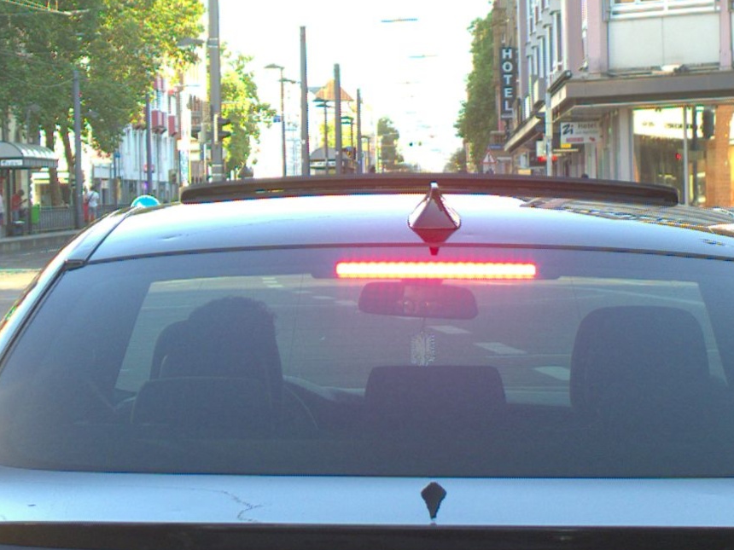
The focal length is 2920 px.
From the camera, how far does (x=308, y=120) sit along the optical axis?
76.2 metres

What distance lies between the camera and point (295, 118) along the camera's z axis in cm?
7603

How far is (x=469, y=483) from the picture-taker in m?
3.84

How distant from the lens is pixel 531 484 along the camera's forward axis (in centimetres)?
398

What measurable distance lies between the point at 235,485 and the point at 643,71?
2258 inches

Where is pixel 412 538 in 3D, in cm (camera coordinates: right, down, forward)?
(6, 32, 361)

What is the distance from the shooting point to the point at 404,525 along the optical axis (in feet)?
11.4

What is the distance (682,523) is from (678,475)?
79 millimetres

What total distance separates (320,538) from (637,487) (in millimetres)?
703

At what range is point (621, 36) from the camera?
61.0 metres

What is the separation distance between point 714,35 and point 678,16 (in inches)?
38.4

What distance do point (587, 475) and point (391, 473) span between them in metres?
0.33

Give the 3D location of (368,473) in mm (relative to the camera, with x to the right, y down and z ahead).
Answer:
(2, 271, 4034)

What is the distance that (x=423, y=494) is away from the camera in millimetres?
3835

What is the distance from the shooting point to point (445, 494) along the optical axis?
3.87 m

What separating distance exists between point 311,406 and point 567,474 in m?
0.78

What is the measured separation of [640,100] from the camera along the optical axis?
198 feet

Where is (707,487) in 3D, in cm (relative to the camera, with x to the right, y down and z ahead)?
(47, 29, 408)
